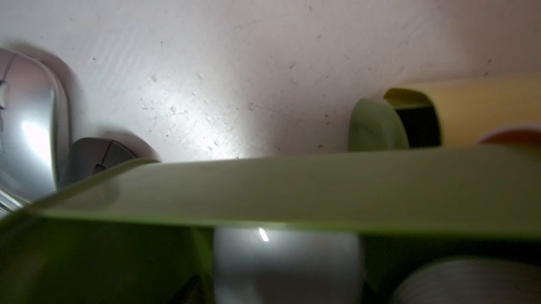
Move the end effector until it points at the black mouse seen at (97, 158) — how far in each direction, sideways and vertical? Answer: left: 12.5 cm; up: 2.8 cm
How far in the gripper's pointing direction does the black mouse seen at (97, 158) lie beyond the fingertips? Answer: 6.9 cm
